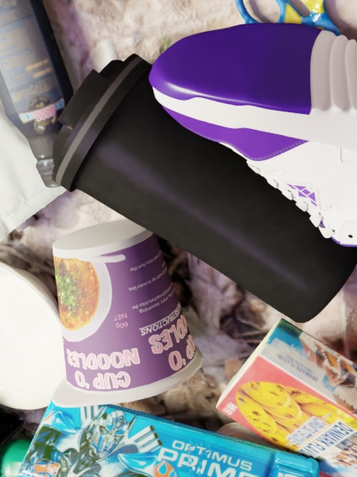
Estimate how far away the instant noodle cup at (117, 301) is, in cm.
63.3
